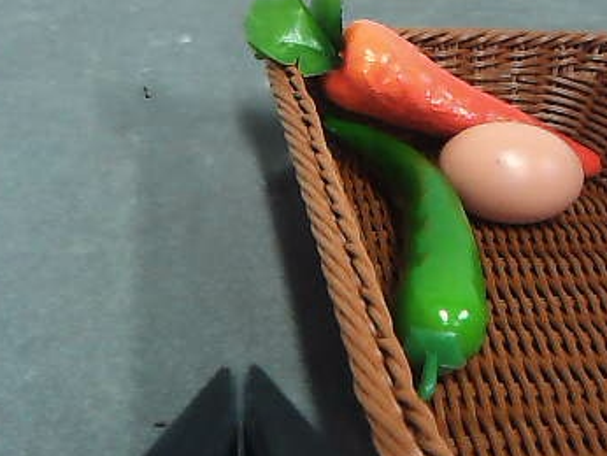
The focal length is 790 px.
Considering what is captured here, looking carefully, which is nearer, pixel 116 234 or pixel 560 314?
pixel 560 314

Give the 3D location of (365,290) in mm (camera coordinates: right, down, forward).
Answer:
(18, 18, 231)

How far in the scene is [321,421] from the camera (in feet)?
0.90

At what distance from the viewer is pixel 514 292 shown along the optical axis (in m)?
0.32

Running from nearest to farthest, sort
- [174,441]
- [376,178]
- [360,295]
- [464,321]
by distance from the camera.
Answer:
[174,441] < [360,295] < [464,321] < [376,178]

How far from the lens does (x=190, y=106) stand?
0.45 metres

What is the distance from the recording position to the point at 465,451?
0.26 meters

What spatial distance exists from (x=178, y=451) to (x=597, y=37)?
1.262ft

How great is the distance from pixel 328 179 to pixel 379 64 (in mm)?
101

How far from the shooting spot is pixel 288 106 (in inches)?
12.74

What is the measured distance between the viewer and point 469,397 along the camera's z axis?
0.28 meters

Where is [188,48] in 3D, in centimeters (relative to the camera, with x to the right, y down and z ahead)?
(-7.6, -12.0, 52.1)

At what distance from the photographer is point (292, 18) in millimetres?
356

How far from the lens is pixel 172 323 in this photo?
1.002ft

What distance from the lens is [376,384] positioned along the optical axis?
0.668ft

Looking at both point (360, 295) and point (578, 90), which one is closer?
point (360, 295)

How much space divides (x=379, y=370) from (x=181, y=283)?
13.8 cm

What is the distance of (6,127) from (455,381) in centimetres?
27.1

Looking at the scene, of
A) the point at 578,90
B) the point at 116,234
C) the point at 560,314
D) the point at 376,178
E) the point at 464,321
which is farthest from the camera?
the point at 578,90

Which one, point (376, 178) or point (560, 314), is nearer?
point (560, 314)

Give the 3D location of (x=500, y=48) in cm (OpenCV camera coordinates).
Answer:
(10.0, -9.2, 41.2)

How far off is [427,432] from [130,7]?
18.02 inches

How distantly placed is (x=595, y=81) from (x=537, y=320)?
165mm
